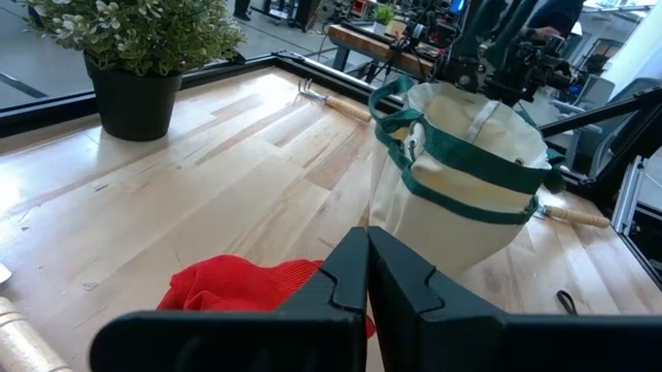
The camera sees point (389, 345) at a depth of 3 inches.
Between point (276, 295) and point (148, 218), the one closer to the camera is point (276, 295).
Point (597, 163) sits 28 inches from the camera.
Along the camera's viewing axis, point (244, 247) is 12 inches out.
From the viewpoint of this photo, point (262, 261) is 11 inches away.
